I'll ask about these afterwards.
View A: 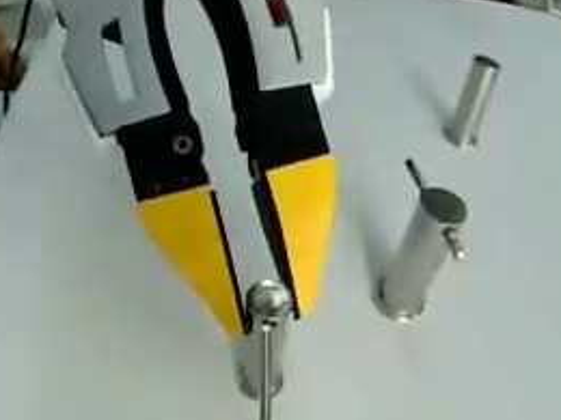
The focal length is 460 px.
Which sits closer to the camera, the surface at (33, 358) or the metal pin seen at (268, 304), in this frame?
The metal pin seen at (268, 304).
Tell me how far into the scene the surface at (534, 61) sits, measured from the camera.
44.4 centimetres.
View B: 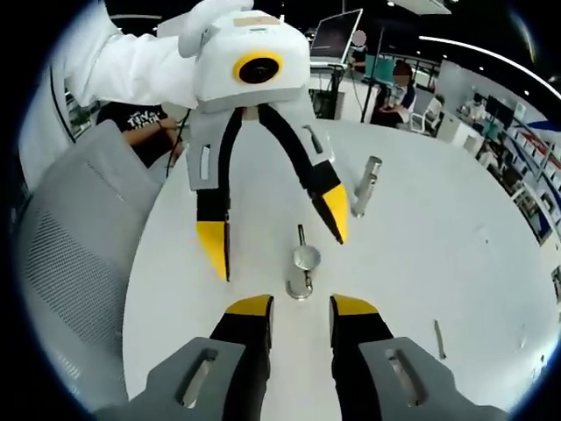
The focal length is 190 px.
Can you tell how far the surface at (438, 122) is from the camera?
219.7 centimetres.
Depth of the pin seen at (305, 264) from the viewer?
11.9 centimetres.
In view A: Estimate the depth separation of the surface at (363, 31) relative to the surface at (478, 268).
20.1 centimetres.
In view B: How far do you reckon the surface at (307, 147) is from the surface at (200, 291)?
16.7 centimetres.
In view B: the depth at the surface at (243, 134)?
39.9 centimetres.
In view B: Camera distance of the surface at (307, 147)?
13.6 centimetres.
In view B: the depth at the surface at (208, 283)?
16.6 centimetres.
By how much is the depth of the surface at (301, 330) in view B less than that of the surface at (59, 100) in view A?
17.0 centimetres.
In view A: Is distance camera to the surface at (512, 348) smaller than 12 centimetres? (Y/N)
N.
